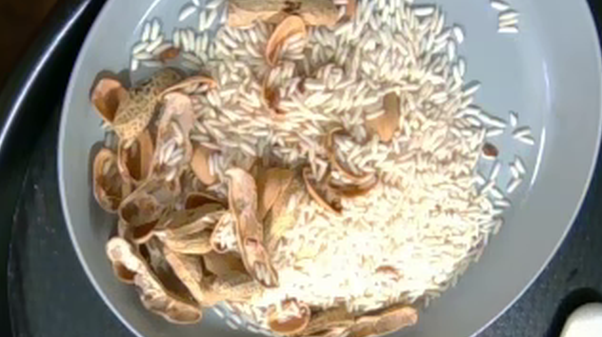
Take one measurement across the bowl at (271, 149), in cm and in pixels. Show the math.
Physical span ≈ 18.5 cm
Opposite edges: (58, 149), (597, 149)
Span in the image = 597 - 58 = 539 px
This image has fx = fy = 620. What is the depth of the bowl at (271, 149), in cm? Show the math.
Depth = focal length × physical span / span in the image = 620 × 18.5 / 539 = 21.3 cm
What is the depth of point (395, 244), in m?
0.23
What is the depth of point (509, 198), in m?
0.24
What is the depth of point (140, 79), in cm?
20.3
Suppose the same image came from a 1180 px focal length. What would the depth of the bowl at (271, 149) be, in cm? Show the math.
Depth = focal length × physical span / span in the image = 1180 × 18.5 / 539 = 40.5 cm
